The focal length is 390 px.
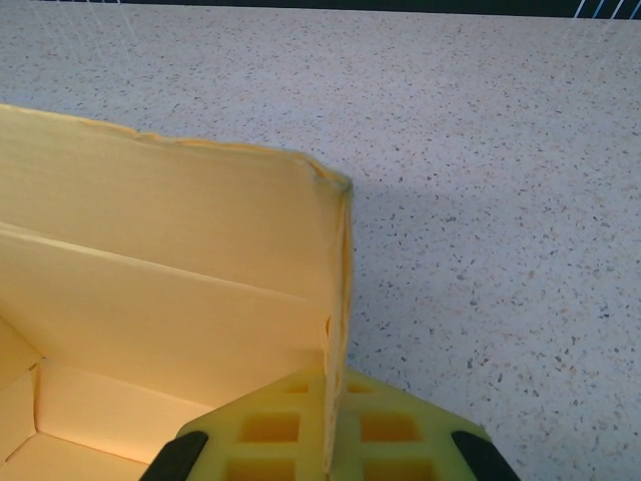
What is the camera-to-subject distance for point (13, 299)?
129 mm

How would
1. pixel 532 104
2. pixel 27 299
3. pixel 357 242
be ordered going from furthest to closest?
pixel 532 104, pixel 357 242, pixel 27 299

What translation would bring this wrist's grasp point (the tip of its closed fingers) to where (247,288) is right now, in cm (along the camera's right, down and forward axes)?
(-1.9, -2.4, 0.3)

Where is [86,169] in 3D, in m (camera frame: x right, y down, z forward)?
(-0.048, -0.015, 0.080)

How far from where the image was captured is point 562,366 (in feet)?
0.675

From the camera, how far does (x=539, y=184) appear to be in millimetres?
278

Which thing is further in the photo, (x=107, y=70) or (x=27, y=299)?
(x=107, y=70)

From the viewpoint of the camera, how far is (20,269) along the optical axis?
115mm

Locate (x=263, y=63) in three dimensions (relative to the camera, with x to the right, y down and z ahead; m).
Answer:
(-0.055, -0.171, 0.369)

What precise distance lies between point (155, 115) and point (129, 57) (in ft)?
0.335

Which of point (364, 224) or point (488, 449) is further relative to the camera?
point (364, 224)

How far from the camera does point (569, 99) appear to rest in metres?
0.332

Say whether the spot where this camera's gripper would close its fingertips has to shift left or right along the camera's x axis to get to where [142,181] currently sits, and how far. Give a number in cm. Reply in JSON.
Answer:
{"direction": "left", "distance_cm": 3.7}

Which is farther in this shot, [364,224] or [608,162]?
[608,162]

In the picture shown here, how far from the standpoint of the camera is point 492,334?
0.216 m

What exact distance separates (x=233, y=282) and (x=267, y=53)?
345mm

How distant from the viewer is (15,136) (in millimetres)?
78

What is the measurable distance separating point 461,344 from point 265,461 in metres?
0.178

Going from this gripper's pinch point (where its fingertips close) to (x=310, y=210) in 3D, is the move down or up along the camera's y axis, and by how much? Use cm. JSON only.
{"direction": "up", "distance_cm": 4.1}

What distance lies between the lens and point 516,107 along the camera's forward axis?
327mm

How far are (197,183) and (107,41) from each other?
42.4cm

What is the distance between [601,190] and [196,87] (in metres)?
0.334

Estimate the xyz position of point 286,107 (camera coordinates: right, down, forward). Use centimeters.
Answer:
(-3.0, -11.5, 33.0)

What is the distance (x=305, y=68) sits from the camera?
364 mm

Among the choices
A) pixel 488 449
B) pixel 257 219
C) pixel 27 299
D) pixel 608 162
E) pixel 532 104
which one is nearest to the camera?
pixel 488 449

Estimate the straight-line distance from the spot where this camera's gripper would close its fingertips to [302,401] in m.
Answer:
0.020

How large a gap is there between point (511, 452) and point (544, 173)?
7.66 inches
